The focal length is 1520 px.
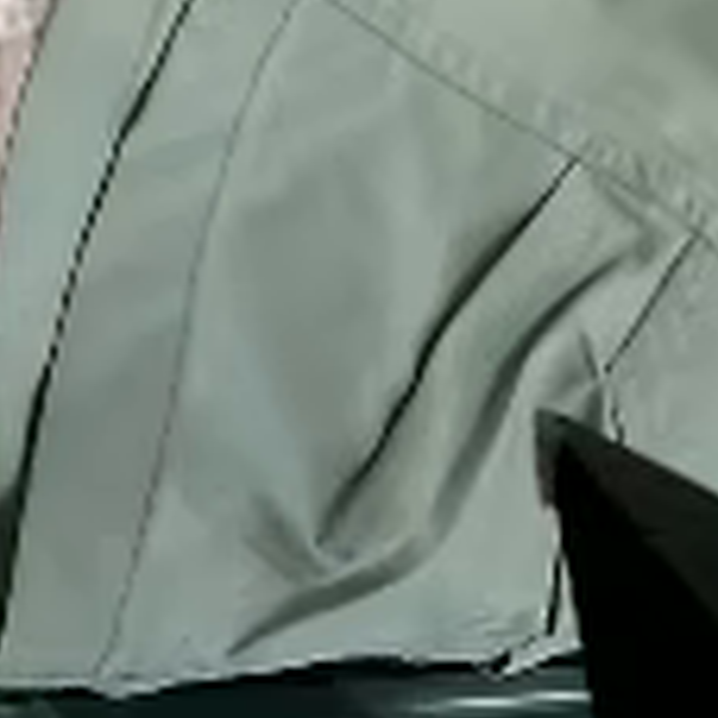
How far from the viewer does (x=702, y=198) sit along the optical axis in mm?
311

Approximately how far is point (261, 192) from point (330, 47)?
27 millimetres

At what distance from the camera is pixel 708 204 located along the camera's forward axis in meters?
0.312

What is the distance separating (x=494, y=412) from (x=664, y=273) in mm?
46

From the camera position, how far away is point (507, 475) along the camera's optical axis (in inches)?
12.32

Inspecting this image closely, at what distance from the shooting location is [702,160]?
1.010 feet

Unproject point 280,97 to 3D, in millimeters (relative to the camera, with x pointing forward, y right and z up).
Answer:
(251, -13, 44)

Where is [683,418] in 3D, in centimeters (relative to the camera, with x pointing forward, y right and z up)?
(33.3, 6.8, -1.2)

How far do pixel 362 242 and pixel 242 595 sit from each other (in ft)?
0.230

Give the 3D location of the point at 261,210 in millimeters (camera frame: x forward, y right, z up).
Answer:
(259, -17, 25)

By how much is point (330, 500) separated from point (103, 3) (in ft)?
0.366

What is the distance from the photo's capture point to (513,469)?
314 mm

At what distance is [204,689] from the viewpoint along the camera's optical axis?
296 millimetres

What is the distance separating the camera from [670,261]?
314 millimetres

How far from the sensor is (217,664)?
11.29 inches

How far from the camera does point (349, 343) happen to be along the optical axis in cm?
28.2

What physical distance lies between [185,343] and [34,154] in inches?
1.85

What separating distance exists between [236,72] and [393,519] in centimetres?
10.0
